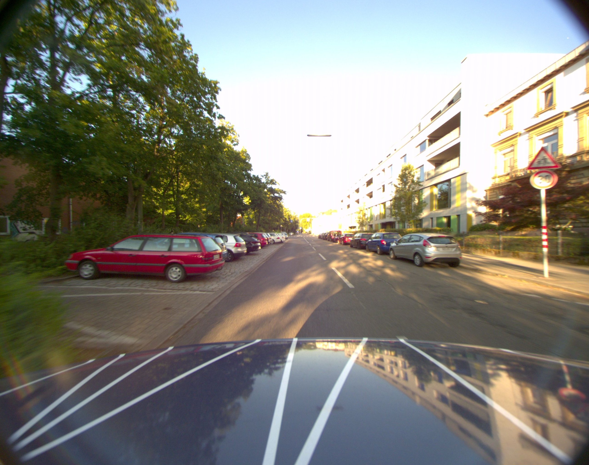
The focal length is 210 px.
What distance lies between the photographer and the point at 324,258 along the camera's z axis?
489 inches

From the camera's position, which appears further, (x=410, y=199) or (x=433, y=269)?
(x=410, y=199)

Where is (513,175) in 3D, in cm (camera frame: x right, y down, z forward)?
(1706, -466, 1618)

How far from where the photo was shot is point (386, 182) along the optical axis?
36.0m

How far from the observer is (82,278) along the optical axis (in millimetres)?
6089

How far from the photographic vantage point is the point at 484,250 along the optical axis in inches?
487

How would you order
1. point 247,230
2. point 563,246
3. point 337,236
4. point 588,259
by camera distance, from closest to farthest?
point 588,259 → point 563,246 → point 337,236 → point 247,230

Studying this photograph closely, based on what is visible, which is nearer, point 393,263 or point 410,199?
point 393,263

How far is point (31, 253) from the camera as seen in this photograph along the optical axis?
641 cm

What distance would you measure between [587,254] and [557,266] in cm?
162

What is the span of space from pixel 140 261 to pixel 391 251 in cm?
1127

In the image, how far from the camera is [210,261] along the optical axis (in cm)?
644

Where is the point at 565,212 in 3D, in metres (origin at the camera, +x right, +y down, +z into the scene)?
(13.24, -1.10, 10.16)

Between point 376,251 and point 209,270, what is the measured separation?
11.1 m

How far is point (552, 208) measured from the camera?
9.59 meters

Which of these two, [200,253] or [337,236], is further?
[337,236]

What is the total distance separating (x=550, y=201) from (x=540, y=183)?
14.4 feet

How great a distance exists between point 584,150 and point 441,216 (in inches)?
416

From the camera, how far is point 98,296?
5183 mm

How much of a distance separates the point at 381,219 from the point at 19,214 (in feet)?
141

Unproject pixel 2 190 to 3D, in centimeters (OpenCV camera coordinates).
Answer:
(-777, -118, 549)

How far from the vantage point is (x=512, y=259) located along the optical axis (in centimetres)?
1074

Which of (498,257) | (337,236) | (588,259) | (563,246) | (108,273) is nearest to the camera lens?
(108,273)
